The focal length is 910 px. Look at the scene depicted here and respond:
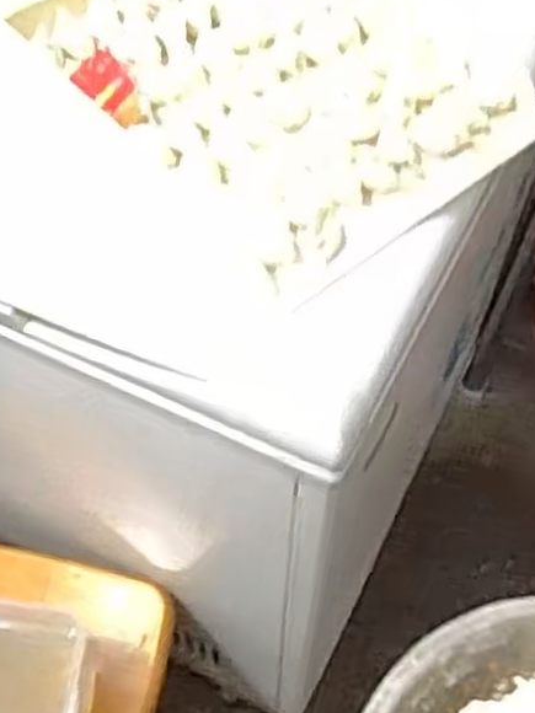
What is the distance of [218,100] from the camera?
2.460ft

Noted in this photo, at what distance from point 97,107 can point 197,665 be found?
0.804 m

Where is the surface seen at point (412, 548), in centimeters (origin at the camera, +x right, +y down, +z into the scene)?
(27.1, 36.0, 169.3)

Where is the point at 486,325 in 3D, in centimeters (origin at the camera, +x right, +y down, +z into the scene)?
(37.2, -5.3, 155.2)

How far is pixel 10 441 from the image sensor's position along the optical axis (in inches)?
45.11

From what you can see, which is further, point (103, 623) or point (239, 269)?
point (103, 623)

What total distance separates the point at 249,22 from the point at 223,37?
29 millimetres

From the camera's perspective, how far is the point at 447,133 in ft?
2.400

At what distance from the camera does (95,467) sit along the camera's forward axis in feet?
3.720

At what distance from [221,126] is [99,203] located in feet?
0.401

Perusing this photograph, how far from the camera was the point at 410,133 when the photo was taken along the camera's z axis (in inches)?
28.53

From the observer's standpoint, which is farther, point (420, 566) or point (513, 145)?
point (420, 566)

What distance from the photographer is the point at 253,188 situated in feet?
2.281

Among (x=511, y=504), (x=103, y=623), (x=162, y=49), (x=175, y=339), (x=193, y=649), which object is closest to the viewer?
(x=175, y=339)

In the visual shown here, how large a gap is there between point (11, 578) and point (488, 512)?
3.081ft

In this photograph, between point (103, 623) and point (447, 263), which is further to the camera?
point (103, 623)

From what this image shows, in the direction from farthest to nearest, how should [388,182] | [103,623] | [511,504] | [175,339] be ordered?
[511,504] → [103,623] → [388,182] → [175,339]

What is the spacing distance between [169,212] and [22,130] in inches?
5.73

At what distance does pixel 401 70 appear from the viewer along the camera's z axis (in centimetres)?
75.7

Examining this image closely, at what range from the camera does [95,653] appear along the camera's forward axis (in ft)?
3.204

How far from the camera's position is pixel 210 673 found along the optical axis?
4.004 feet

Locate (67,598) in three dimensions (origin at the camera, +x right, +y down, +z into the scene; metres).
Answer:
(-0.239, 0.288, 1.066)

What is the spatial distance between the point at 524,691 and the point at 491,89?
1.545 feet
